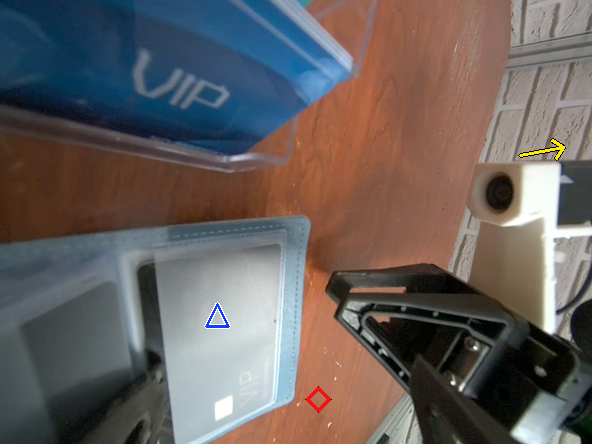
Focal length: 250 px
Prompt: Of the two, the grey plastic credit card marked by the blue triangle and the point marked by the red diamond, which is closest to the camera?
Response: the grey plastic credit card marked by the blue triangle

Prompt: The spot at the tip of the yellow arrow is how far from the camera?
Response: around 20.3 inches

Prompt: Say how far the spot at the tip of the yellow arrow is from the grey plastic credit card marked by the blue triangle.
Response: around 28.3 inches

